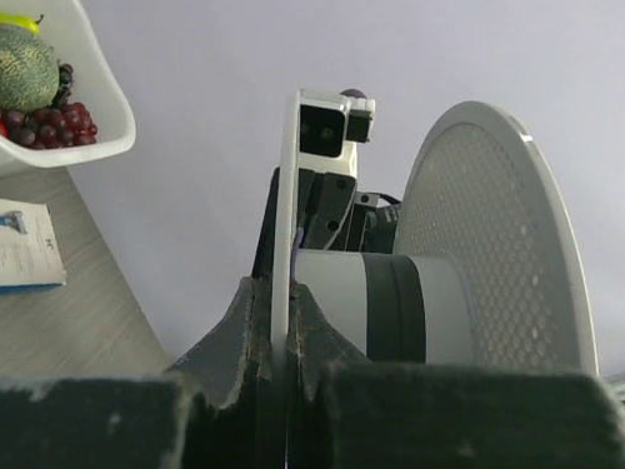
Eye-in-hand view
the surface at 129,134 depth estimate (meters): 0.710
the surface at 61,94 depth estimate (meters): 0.711
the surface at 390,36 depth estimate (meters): 0.745
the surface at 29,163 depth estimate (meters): 0.481
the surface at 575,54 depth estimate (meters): 0.737
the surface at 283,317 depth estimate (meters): 0.104
